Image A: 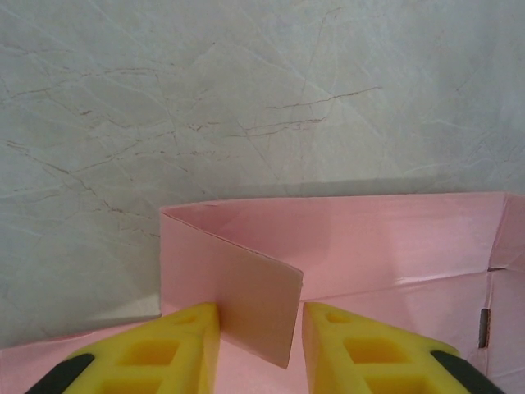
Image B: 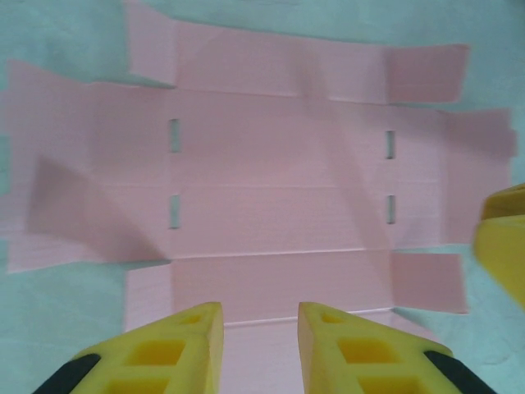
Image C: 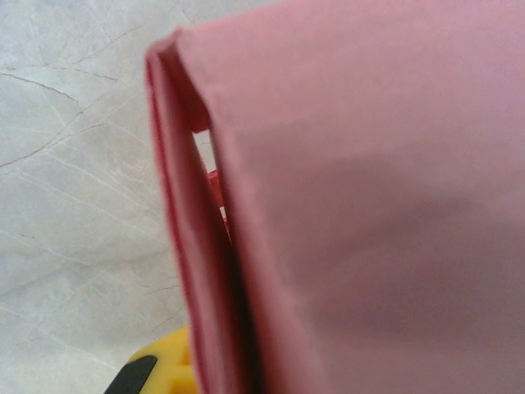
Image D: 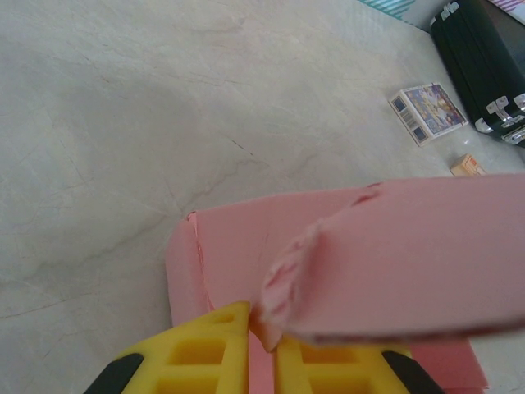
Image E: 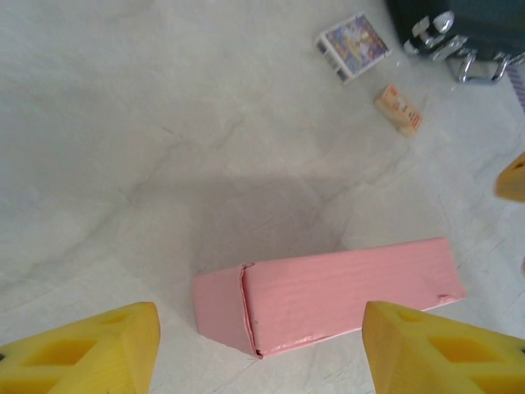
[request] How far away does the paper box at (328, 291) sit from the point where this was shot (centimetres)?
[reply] Approximately 16.6 cm.
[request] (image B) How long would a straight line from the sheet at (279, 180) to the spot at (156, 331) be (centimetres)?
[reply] About 14.5 cm apart.
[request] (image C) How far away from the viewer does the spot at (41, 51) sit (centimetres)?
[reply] I'd say 12.4 cm.
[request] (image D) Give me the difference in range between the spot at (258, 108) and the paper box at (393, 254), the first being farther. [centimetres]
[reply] The spot at (258, 108) sits 18.5 cm further back.
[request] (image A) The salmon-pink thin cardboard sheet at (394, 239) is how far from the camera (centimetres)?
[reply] It's about 12.9 cm away.
